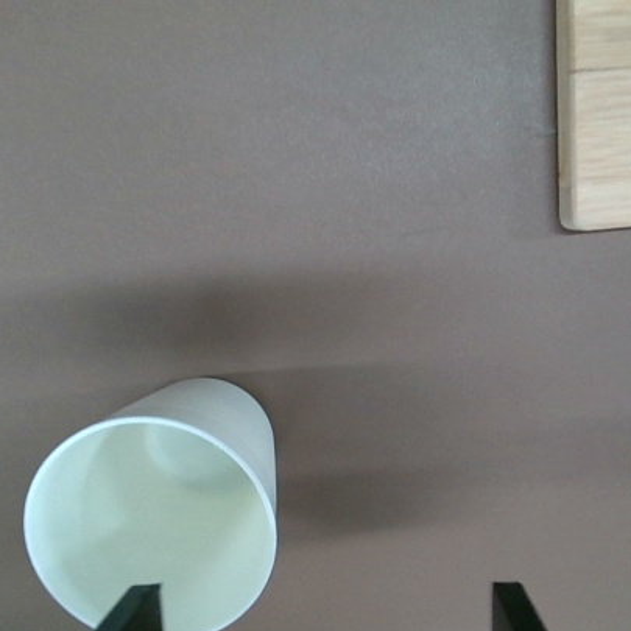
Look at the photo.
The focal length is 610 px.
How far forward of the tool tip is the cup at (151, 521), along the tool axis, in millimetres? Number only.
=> 60
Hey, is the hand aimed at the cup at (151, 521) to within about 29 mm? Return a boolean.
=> False
